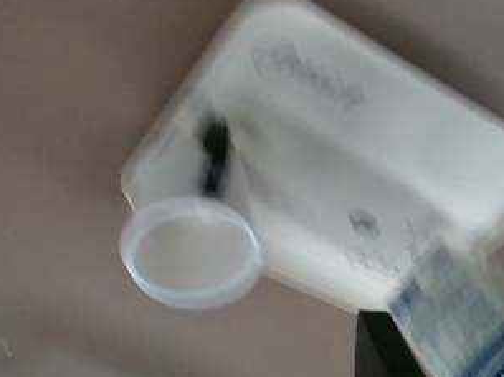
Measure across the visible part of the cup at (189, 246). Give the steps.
Real size ≈ 11.8 cm
Edge pixels: (168, 151), (203, 308)
Size in the image = sqrt((203 - 168)^2 + (308 - 151)^2) = 161 px
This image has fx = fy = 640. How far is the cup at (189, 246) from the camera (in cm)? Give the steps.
Distance = focal length * real size / size in the image = 640 * 11.8 / 161 = 46.9 cm
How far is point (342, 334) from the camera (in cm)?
61.9
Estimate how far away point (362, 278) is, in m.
0.58
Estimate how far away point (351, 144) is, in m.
0.50
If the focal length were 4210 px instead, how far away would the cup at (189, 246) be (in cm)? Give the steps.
Distance = focal length * real size / size in the image = 4210 * 11.8 / 161 = 308.6 cm
